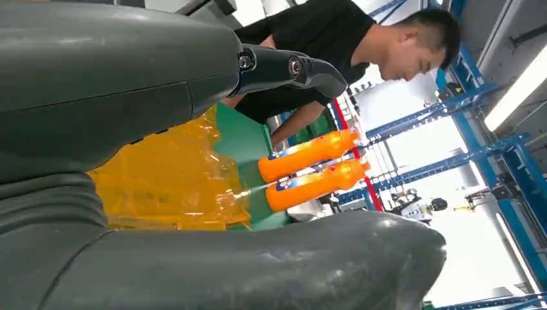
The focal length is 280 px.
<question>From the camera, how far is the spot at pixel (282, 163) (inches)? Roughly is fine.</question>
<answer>~30 in</answer>
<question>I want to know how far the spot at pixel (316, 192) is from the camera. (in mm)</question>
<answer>~707 mm</answer>
